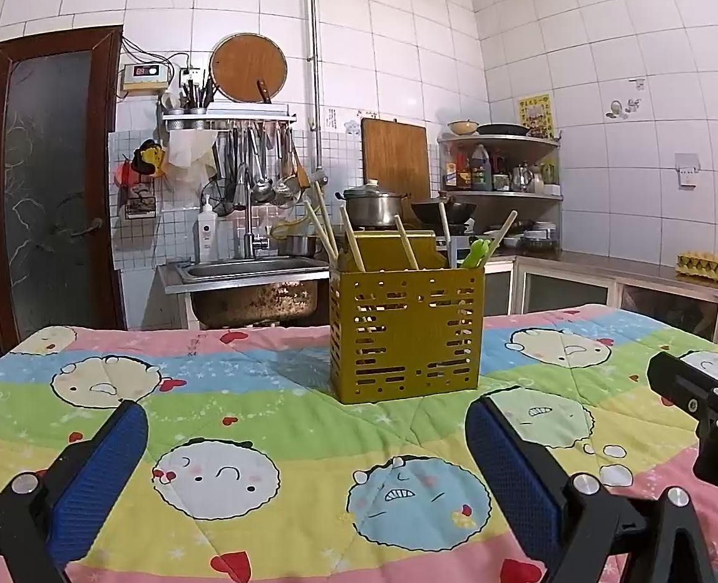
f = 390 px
I need to know: is the spot at column 484, row 207 nearer the camera than the spot at column 357, row 338 is? Nope.
I need to know: is the spot at column 146, row 30 nearer the camera than the spot at column 32, row 97 is? Nope.
I need to know: is the spot at column 57, row 268 nearer the camera than the spot at column 478, row 345 is? Nope.
What is the direct line distance between the spot at column 295, row 279 and the spot at column 57, row 268? 1.049 metres.
What depth would a depth sensor at the camera report for the spot at column 295, row 279? 1.176 metres.
